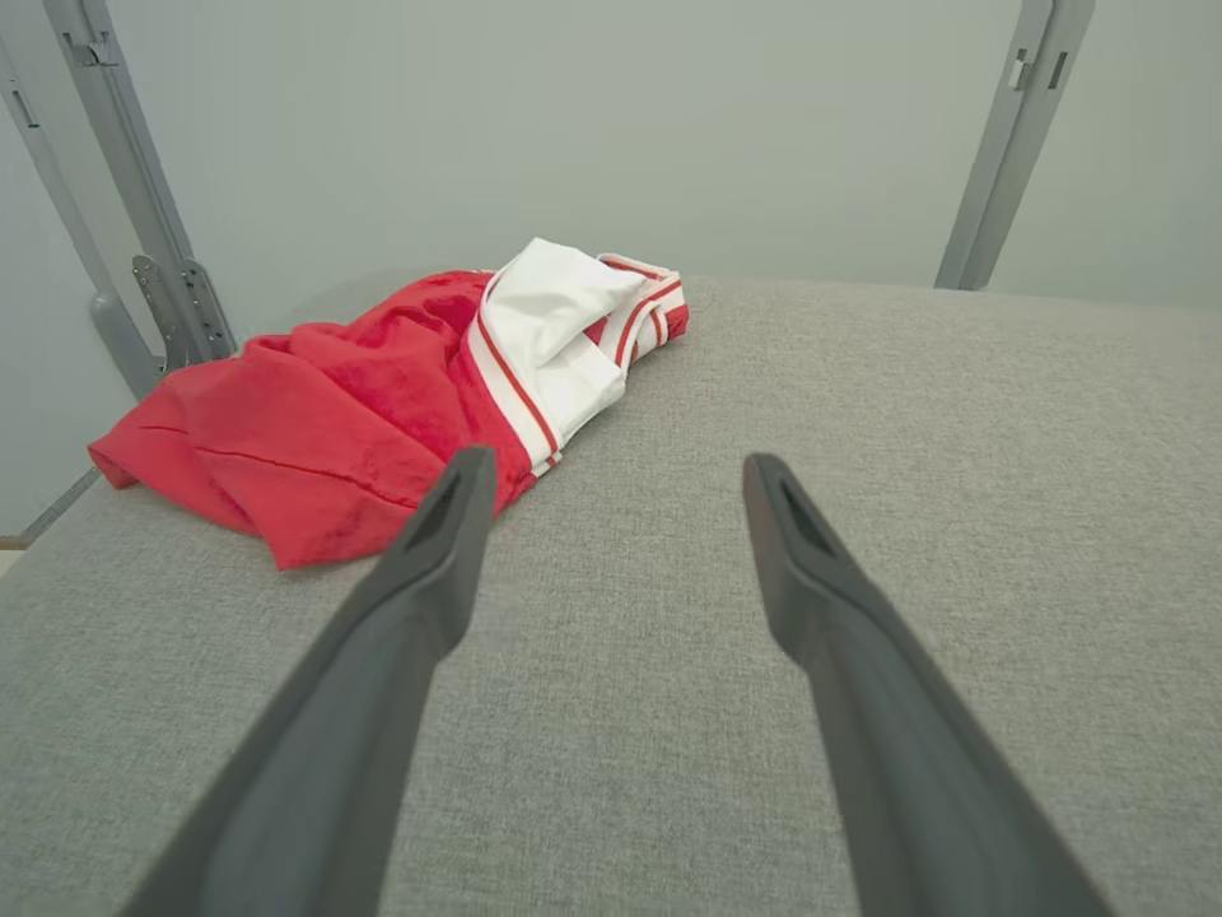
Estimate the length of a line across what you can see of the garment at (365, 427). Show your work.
Real size ≈ 25.8 cm
Edge pixels: (168, 497), (688, 314)
Size in pixels = √((688 − 168)² + (497 − 314)²) = 551 px
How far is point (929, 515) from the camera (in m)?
0.25
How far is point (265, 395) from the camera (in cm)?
24.4
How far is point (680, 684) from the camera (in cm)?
19.7
